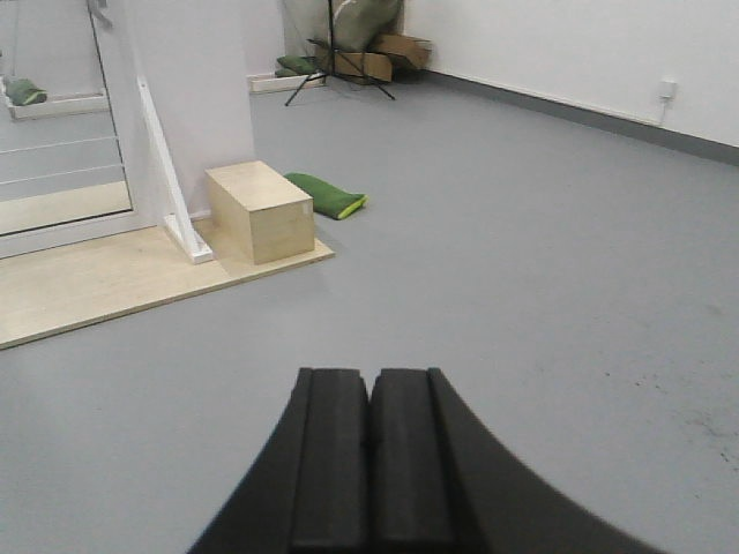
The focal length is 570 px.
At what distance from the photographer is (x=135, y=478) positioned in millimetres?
1175

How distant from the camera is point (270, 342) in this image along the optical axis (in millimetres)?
1589

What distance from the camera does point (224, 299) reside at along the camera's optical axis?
178.8 cm

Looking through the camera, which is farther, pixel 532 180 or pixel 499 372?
pixel 532 180

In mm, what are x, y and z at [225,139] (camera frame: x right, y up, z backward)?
(-563, 467, -2254)

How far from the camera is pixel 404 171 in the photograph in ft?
9.411

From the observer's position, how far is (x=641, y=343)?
1.579m

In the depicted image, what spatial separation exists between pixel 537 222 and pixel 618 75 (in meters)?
1.615

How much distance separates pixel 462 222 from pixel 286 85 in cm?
274.8

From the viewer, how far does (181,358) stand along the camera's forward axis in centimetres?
152.3

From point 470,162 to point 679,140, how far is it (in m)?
1.172

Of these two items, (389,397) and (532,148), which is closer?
(389,397)

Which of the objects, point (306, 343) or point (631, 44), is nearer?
point (306, 343)

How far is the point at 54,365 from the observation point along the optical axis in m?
1.507

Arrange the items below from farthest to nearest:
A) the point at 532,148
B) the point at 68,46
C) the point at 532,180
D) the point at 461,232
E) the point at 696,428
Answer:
1. the point at 532,148
2. the point at 532,180
3. the point at 461,232
4. the point at 68,46
5. the point at 696,428

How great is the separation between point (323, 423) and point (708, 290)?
2.035m

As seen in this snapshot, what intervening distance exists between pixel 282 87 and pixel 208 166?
2.491 metres

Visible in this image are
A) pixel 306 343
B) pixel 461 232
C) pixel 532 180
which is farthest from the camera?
pixel 532 180

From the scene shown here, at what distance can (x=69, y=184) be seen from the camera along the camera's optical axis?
2.049m

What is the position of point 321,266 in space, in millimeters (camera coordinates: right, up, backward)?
(-165, -30, -1986)

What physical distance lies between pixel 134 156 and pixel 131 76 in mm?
280

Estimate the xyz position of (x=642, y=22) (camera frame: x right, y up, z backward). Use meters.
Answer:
(1.502, 1.292, -3.164)

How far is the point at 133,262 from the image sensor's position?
197.5cm
